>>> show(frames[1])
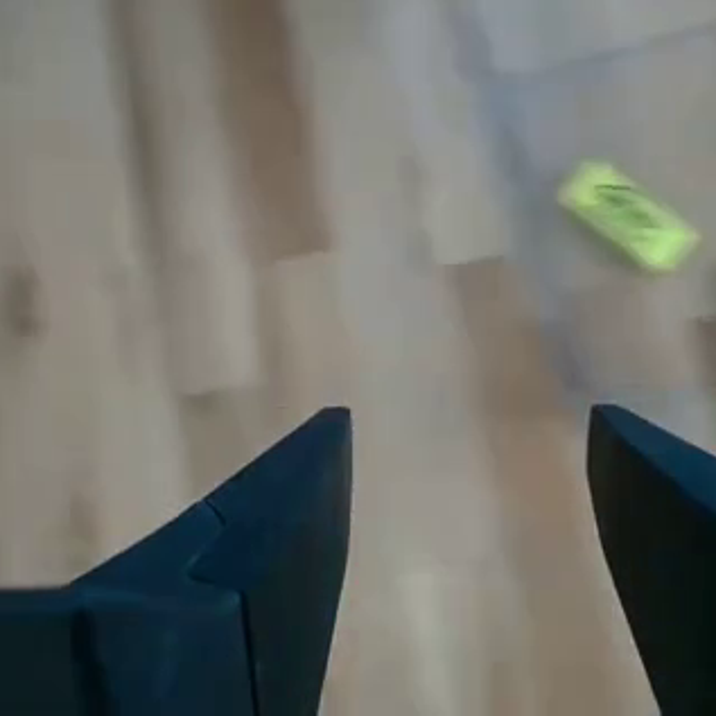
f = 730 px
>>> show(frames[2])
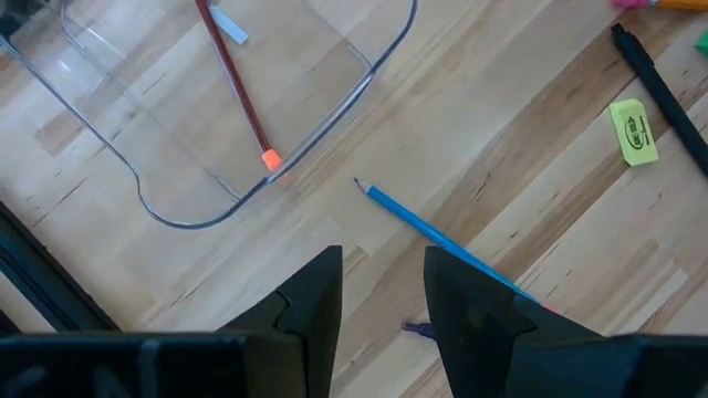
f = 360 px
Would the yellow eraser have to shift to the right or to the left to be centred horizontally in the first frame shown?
Left
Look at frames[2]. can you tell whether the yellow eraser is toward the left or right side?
Right
